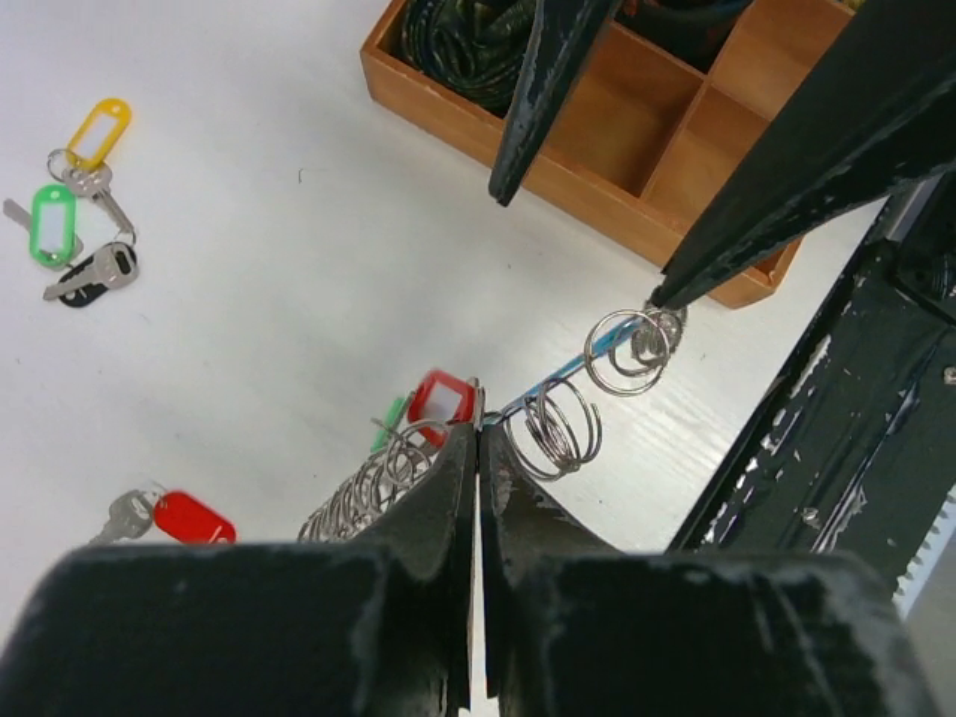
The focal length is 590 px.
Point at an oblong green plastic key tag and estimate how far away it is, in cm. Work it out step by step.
Pixel: (54, 202)
Endpoints: (32, 224), (74, 226)
Apparent size = √((74 - 32)² + (226 - 224)²) = 42 px
Actual size ≈ 2.3 cm
Depth = focal length · actual size / apparent size = 590 · 2.3 / 42 = 32.3 cm
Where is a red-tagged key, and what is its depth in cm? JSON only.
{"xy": [181, 516], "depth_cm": 32.1}
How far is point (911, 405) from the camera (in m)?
0.355
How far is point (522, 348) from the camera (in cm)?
34.7
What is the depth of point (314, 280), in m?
0.344
